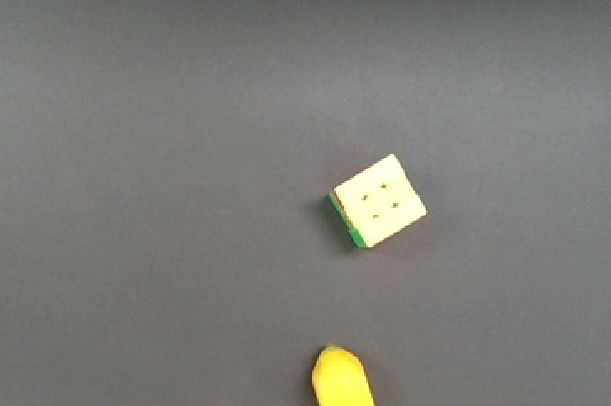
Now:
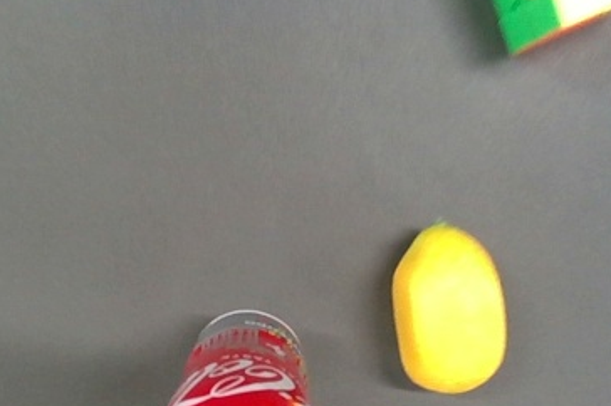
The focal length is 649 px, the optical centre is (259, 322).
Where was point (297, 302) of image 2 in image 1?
[262, 396]
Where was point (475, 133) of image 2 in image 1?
[346, 290]
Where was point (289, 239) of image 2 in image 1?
[252, 362]
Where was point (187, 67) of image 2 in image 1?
[182, 280]
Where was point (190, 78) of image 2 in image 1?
[185, 285]
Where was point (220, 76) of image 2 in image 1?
[201, 281]
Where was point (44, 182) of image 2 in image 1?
[113, 350]
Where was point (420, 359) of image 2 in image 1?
out of view
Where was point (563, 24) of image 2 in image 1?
[367, 245]
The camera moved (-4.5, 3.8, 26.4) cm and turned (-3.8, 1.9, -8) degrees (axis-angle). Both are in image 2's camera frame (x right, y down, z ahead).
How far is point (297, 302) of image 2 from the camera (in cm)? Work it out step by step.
In image 1: (262, 396)
Lens distortion: small
With the camera's turn undone = (262, 396) rotated by (3.8, -1.9, 8) degrees = (233, 351)
Parallax in x = 233 − 297 = -64 px
Pixels from centre = 233 − 259 = -26 px
Depth = (focal length × move right − pixels from centre × move ahead) / parallax = (649 × (-4.5) − (-26) × 26.4) / (-64) = (-2920.5 − (-686.4)) / (-64) = -2234.1 / (-64) = 34.9 cm
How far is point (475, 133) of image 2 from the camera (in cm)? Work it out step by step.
In image 1: (346, 290)
Lens distortion: small
With the camera's turn undone = (346, 290) rotated by (3.8, -1.9, 8) degrees = (331, 258)
Parallax in x = 331 − 475 = -144 px
Pixels from centre = 331 − 259 = 72 px
Depth = (focal length × move right − pixels from centre × move ahead) / parallax = (649 × (-4.5) − 72 × 26.4) / (-144) = (-2920.5 − 1900.8) / (-144) = -4821.3 / (-144) = 33.5 cm
